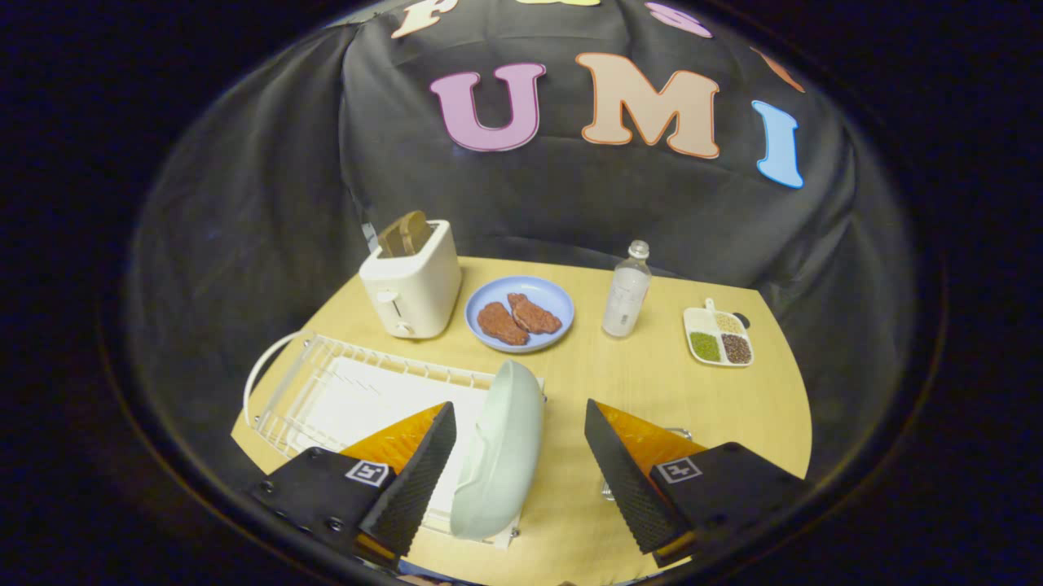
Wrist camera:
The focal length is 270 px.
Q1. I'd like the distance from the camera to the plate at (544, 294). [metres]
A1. 0.529 m

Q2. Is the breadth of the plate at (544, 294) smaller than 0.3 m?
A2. Yes

